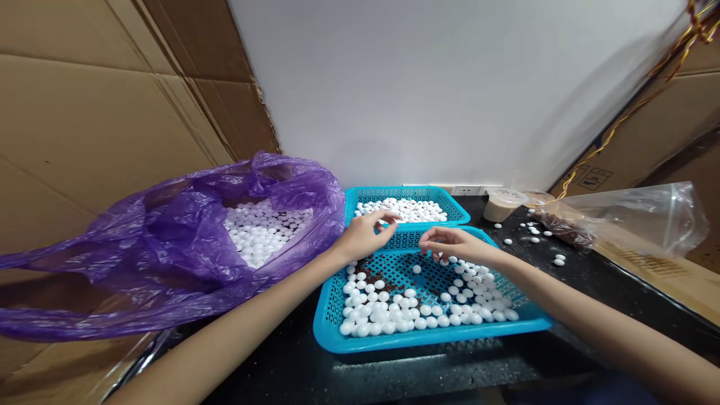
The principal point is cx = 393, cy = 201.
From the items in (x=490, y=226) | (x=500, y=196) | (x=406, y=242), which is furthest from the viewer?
(x=490, y=226)

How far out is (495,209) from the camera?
18.43 inches

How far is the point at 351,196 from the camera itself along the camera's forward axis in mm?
479

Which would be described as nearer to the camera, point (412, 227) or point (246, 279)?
point (246, 279)

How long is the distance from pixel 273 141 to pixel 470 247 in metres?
0.51

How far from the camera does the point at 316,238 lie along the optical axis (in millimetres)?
264

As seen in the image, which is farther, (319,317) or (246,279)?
(246,279)

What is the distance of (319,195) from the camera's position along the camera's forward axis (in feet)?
1.14

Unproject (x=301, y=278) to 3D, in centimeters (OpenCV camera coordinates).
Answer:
(-10.9, 12.1, 21.3)

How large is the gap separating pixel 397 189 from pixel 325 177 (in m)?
0.24

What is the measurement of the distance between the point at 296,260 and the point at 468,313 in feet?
0.86

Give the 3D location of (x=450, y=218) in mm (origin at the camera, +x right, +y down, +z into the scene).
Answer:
(144, 57, 453)

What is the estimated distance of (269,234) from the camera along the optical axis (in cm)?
36.6

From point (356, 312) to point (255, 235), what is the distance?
27.1 cm

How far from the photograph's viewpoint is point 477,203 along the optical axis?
585mm

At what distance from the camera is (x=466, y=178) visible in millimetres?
595

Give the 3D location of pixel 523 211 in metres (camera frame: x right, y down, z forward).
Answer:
(0.394, 0.041, 0.548)

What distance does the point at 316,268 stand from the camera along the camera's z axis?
0.22 m

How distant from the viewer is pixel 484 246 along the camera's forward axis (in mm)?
260

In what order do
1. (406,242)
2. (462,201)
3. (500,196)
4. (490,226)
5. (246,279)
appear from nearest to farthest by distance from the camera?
(246,279) < (406,242) < (500,196) < (490,226) < (462,201)

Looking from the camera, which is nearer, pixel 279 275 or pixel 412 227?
pixel 279 275

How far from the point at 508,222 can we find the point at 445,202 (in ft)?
0.61

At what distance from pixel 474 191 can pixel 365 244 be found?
0.50 metres
